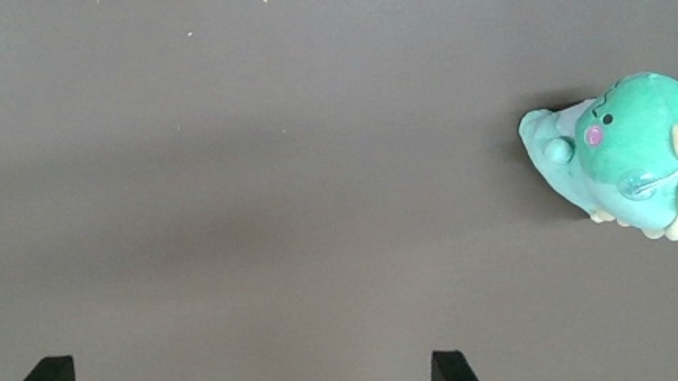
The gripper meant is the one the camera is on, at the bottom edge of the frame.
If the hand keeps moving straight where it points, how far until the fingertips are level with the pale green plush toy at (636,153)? Still 0.290 m.
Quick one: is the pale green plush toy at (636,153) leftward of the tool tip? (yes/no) No
